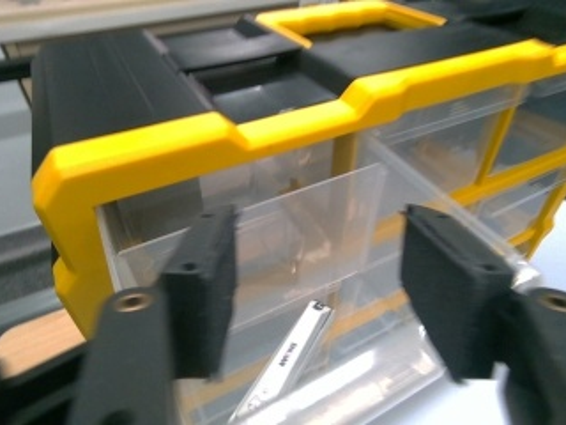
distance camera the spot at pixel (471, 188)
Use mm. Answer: Its depth is about 277 millimetres.
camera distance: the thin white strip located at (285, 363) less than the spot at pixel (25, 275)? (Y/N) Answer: Y.
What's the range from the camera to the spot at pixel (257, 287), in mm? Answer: Its depth is about 172 millimetres.
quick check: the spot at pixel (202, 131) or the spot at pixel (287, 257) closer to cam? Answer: The spot at pixel (202, 131) is in front.
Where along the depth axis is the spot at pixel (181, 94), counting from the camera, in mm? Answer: Looks like 163 millimetres.
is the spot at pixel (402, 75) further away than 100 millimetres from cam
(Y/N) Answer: Y.
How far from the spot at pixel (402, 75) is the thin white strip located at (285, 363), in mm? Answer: About 142 millimetres.
